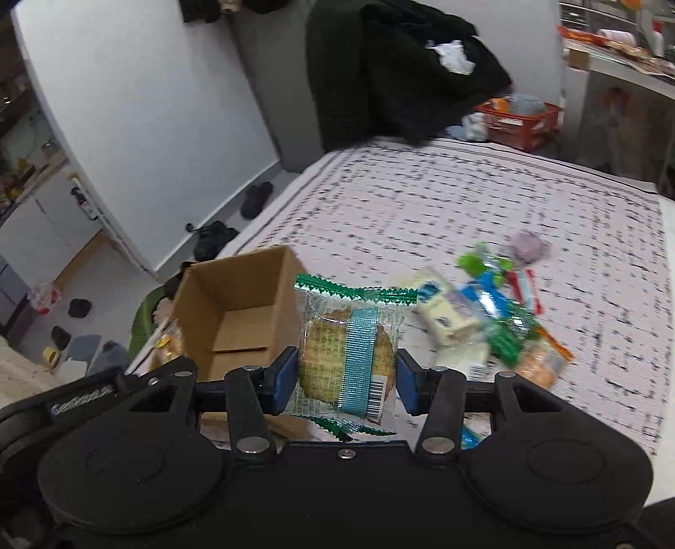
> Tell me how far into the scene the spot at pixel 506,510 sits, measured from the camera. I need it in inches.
1.4 inches, roughly.
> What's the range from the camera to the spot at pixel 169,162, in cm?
118.0 centimeters, roughly.
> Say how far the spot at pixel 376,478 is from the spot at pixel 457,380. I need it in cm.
Somewhere around 4.8 centimeters.
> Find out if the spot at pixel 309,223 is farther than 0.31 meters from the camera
Yes.
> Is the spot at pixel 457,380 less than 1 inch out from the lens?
No.
